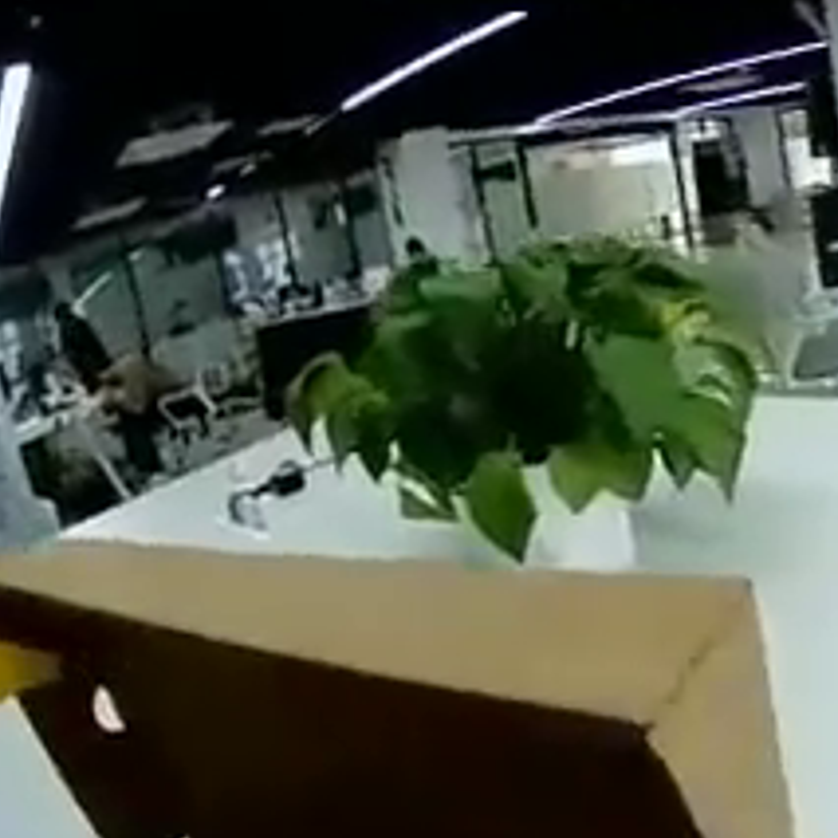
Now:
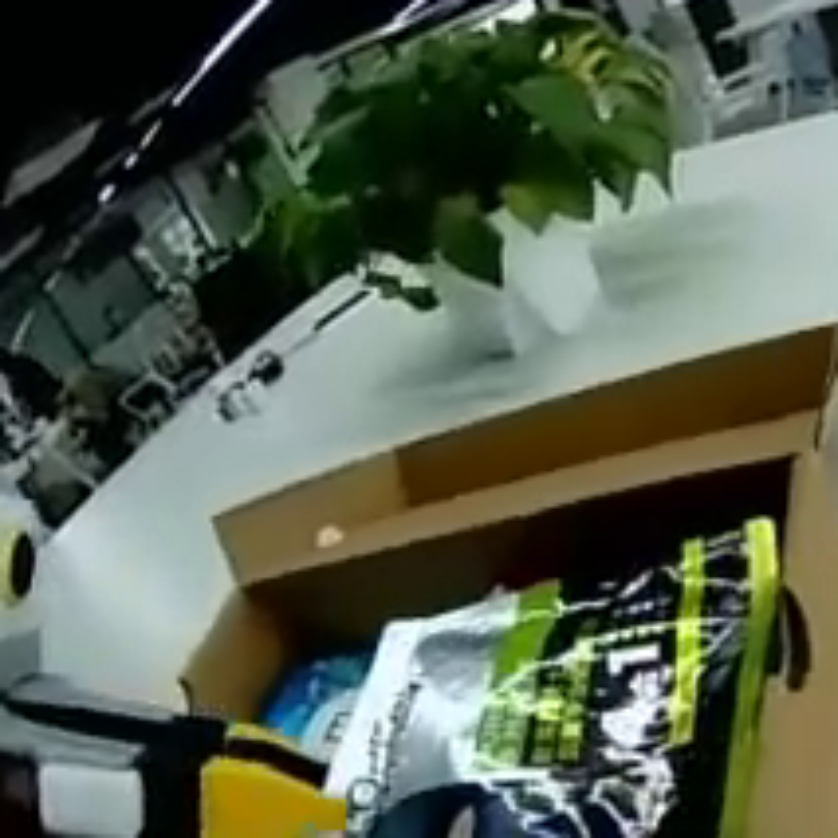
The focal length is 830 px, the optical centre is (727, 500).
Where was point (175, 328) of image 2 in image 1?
[234, 349]
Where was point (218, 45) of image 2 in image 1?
[361, 92]
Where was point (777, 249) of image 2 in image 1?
[823, 585]
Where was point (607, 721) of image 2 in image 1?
out of view
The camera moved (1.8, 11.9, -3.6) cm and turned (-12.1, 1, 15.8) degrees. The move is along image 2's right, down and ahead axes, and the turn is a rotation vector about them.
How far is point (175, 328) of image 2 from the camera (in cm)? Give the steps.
Same point in image 1: (234, 349)
Lens distortion: too large to triangulate
Depth by eye ≈ 452.4 cm
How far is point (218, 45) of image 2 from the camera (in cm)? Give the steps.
Same point in image 1: (361, 92)
Lens distortion: too large to triangulate
Depth by eye ≈ 436.6 cm
